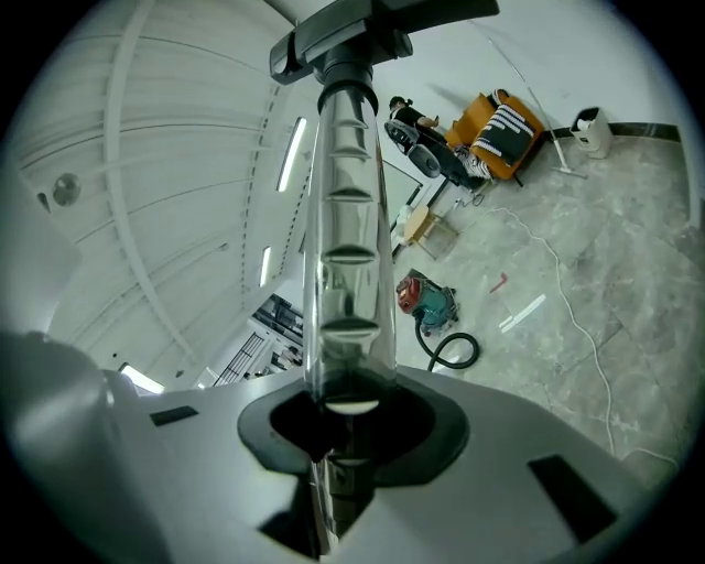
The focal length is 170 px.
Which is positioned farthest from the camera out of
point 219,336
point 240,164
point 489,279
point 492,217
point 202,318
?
point 219,336

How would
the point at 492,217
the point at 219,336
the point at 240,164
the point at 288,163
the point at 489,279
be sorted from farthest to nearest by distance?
the point at 219,336, the point at 288,163, the point at 240,164, the point at 492,217, the point at 489,279

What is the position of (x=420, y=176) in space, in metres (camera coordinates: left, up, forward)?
(-1.498, 2.372, 3.269)

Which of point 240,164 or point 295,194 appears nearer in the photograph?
point 240,164

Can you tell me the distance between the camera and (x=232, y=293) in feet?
11.035

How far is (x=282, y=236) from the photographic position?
4.398 metres

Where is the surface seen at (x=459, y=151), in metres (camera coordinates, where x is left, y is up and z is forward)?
(-1.355, 1.666, 1.594)

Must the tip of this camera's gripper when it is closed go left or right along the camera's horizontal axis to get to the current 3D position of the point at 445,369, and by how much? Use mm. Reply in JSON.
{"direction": "right", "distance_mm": 635}

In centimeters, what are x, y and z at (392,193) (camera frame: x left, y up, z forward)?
(-93.5, 213.7, 371.3)

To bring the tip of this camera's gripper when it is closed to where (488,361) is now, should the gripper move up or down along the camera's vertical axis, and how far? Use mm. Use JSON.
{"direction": "down", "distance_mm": 395}

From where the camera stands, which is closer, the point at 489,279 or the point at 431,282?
the point at 489,279

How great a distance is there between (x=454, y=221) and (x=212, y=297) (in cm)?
435.8

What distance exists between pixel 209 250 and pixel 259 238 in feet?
4.113

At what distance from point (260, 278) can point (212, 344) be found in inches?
82.33

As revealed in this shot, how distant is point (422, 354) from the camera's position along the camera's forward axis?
131.3 cm

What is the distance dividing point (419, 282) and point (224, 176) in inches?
105.41

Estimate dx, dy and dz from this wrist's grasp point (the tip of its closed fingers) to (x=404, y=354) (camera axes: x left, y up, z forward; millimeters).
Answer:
(-520, -687, 1462)

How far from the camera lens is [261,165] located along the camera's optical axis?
2.035m

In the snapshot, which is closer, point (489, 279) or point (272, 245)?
point (489, 279)

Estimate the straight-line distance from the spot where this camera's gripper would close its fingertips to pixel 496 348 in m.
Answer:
1.052

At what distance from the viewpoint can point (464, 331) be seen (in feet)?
3.358

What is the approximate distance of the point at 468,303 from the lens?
3.678ft

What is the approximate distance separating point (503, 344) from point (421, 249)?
2294 millimetres

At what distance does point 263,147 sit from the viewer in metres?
1.817

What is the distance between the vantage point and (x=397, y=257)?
160.75 inches

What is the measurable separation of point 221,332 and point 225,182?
11.724 feet

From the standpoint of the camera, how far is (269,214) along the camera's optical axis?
3129mm
